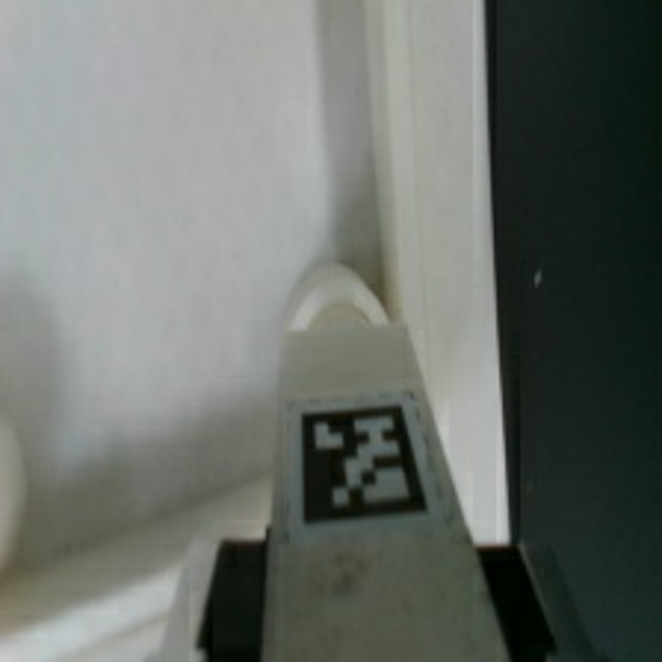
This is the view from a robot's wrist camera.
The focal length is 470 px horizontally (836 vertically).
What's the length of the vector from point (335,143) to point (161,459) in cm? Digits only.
8
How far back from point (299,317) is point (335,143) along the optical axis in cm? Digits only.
2
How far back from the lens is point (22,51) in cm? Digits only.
13
